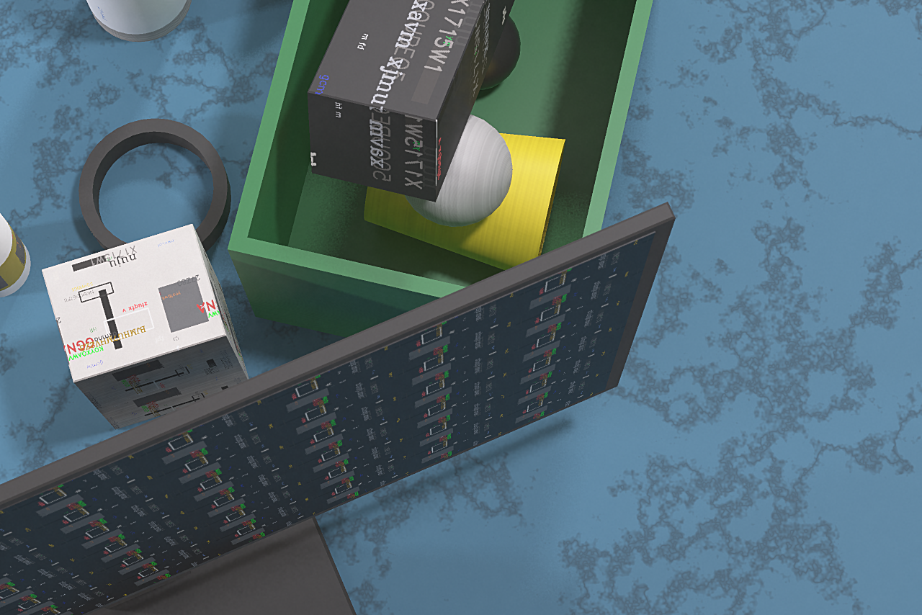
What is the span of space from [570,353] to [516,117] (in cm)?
32.8

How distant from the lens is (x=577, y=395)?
4.193 ft

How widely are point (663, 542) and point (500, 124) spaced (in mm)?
287

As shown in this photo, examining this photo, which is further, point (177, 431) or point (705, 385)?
point (705, 385)

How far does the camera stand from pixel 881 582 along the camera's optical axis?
1370mm

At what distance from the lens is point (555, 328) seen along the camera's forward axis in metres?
1.063

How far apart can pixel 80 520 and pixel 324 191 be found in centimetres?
45.0

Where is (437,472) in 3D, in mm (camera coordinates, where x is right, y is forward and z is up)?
(-15, 1386, -102)

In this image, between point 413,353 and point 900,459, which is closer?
point 413,353

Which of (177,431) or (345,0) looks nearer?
(177,431)

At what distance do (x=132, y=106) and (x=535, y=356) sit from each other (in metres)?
0.443

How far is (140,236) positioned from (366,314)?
18.3cm

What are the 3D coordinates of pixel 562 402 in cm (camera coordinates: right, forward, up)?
(5.8, 127.8, -5.4)

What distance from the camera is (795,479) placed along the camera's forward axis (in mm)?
1384

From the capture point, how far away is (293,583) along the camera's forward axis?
4.464ft

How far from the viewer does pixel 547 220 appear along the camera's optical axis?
55.72 inches

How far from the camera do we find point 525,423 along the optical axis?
1295mm

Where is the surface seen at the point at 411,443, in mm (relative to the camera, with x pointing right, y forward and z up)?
(-26, 1194, -73)

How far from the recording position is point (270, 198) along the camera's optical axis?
129.7 cm

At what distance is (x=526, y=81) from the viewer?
144.0cm

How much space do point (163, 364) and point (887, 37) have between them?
20.66 inches
